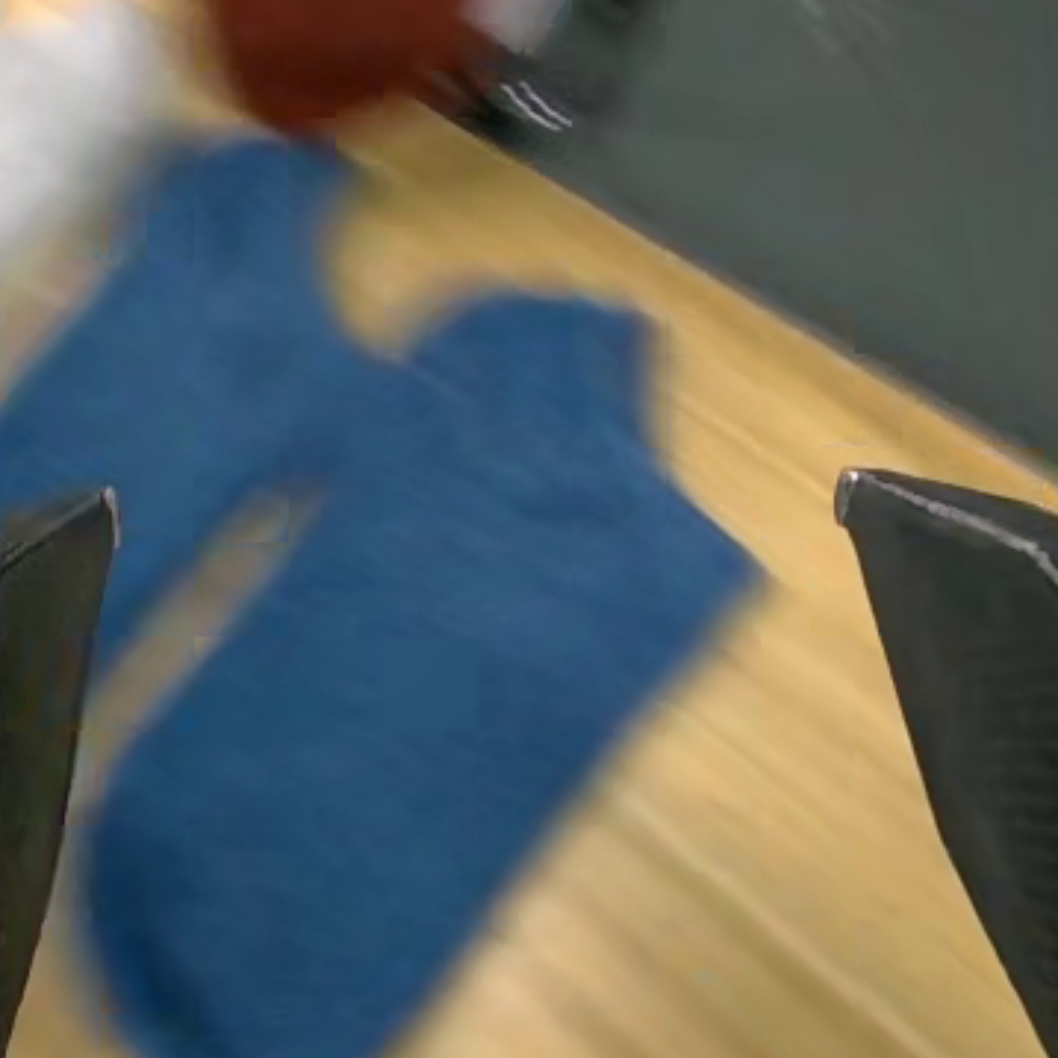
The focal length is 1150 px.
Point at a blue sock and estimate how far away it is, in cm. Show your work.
Pixel: (307, 835)
Endpoints: (128, 1039), (641, 378)
Size in the image = √((641 − 128)² + (1039 − 378)²) = 837 px
Real size ≈ 16.3 cm
Distance = focal length × real size / size in the image = 1150 × 16.3 / 837 = 22.4 cm
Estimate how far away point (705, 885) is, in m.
0.206
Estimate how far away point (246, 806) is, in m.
0.229
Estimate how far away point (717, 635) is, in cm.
22.2
